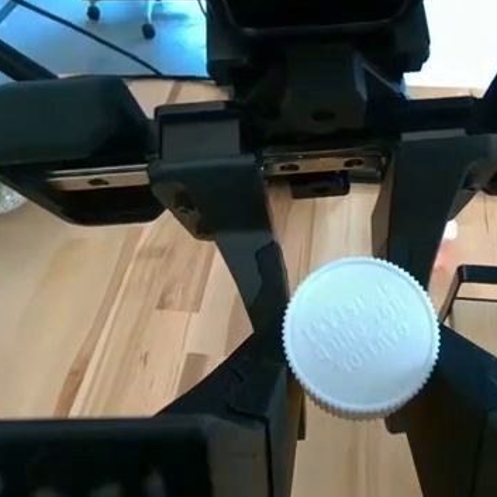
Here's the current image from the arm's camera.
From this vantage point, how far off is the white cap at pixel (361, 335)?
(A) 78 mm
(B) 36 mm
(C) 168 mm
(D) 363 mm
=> A
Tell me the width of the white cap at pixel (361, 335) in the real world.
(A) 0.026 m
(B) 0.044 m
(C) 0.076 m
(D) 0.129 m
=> A
